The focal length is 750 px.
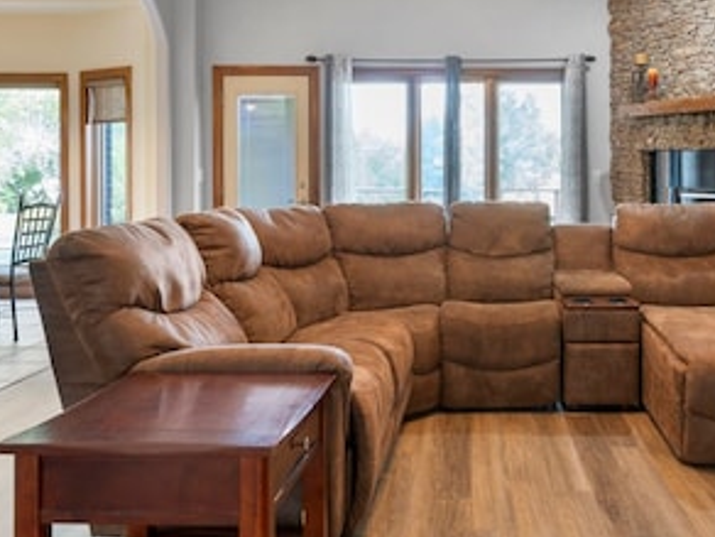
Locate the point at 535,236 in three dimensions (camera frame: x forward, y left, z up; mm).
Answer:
(4107, -1000, 179)

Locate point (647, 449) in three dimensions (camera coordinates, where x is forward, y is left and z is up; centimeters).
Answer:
(309, -123, -77)

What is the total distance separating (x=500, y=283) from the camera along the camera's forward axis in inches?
159

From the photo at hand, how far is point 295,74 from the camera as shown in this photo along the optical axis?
252 inches

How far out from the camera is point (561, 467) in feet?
9.76

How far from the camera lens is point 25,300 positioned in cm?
753

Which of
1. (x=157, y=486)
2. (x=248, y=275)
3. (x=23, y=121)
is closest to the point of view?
(x=157, y=486)

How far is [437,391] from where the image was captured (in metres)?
3.71

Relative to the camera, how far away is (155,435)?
1706 millimetres

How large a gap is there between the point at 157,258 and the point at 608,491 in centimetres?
178

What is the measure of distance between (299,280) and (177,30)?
347 cm

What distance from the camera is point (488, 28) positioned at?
6.12 meters

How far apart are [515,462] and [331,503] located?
1.05m

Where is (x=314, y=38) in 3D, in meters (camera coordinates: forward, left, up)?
(6.36, 0.34, 1.95)

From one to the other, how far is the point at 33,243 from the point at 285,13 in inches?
105

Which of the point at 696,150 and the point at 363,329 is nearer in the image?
the point at 363,329

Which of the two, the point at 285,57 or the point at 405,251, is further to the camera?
the point at 285,57

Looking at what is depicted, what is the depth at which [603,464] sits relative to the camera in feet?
9.74

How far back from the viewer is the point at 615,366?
3.59 m

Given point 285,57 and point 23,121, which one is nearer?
point 285,57

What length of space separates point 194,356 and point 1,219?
609cm

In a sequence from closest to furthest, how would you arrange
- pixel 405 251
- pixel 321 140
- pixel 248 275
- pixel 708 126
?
1. pixel 248 275
2. pixel 405 251
3. pixel 708 126
4. pixel 321 140

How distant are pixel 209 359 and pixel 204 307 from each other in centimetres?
64
